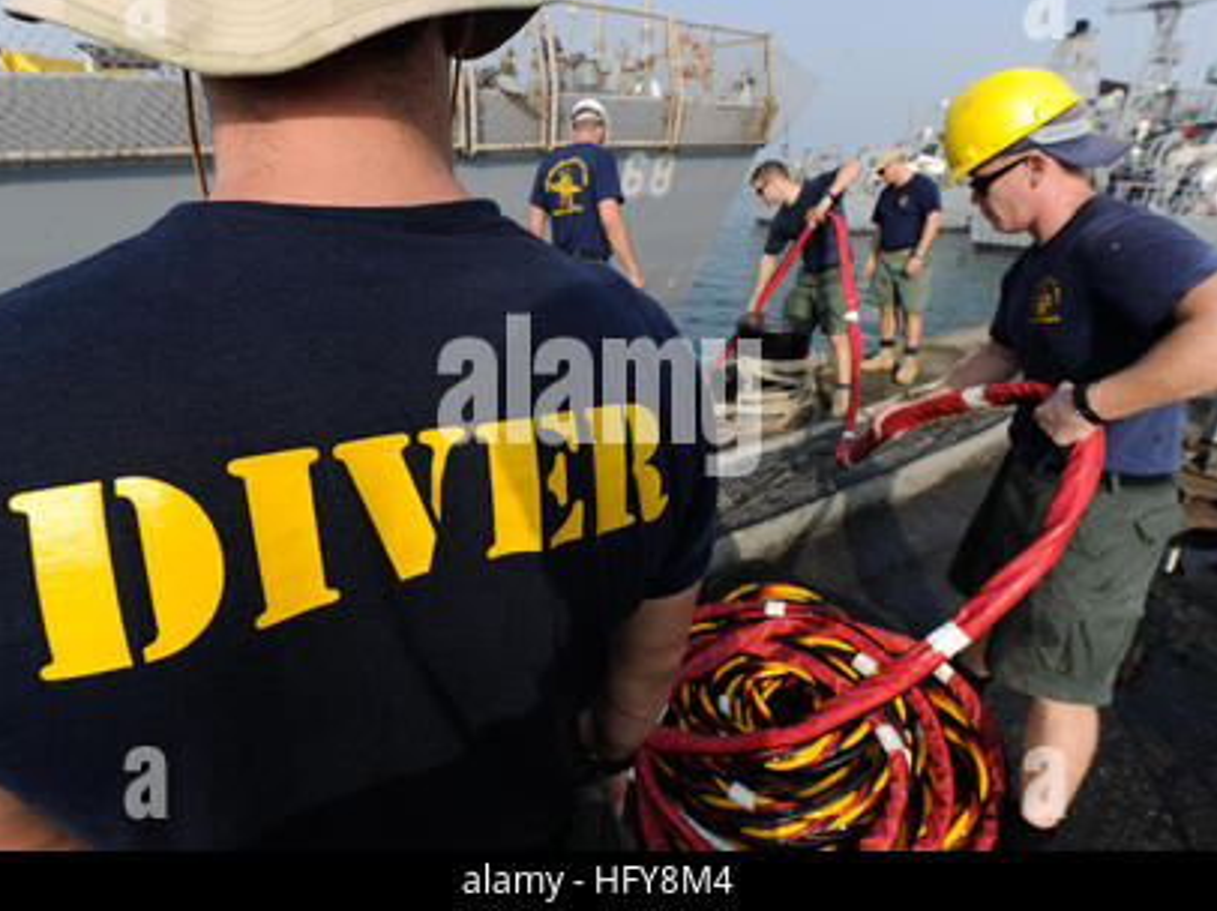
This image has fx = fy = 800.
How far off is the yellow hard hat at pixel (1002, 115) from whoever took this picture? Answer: Estimated at 1.520 metres.
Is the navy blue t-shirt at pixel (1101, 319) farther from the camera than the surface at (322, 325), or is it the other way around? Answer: The navy blue t-shirt at pixel (1101, 319) is the more distant one.
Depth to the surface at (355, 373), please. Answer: That's 0.679 metres.
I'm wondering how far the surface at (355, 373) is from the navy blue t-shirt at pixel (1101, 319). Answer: Just about 1.336 metres.
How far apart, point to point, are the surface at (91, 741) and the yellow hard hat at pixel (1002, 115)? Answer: I'd say 1.696 metres.
